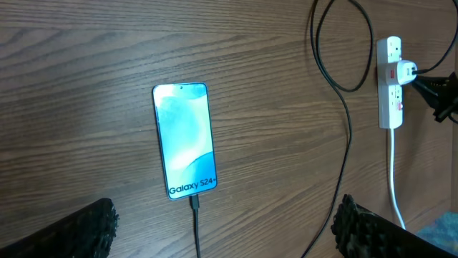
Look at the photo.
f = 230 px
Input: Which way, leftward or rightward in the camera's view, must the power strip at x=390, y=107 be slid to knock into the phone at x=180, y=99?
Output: Leftward
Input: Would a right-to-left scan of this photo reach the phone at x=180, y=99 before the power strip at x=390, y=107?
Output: No
